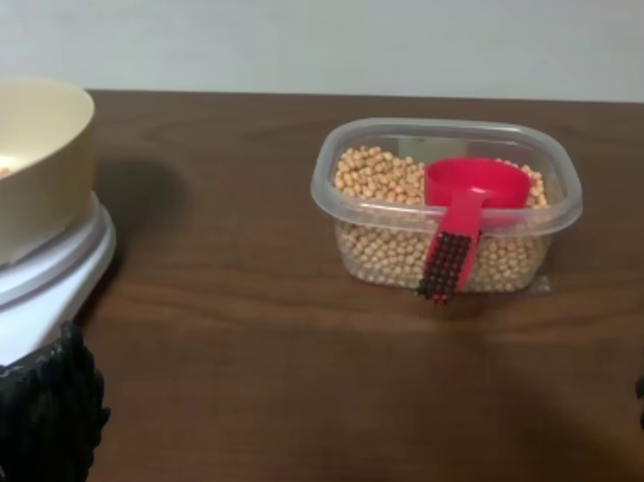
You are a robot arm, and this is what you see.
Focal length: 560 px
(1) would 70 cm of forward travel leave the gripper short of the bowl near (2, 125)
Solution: no
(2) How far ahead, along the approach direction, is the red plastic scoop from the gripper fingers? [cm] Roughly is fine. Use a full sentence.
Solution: The forward distance from the fingertips along the tool axis to the red plastic scoop is 24 cm.
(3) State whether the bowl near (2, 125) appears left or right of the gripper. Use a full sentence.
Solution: Relative to my fingers, the bowl near (2, 125) is on my left.
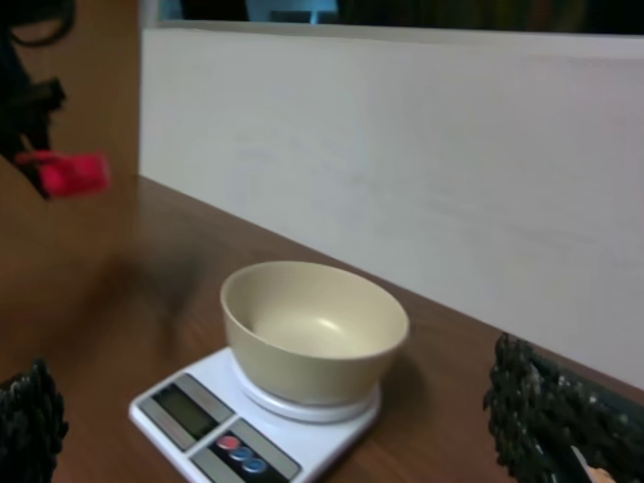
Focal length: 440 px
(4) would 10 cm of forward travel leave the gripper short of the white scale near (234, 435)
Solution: yes
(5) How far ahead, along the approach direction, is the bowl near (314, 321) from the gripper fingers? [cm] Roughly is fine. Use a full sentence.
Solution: The forward distance from the fingertips along the tool axis to the bowl is 32 cm.
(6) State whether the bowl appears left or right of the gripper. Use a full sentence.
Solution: Relative to my fingers, the bowl is on my right.
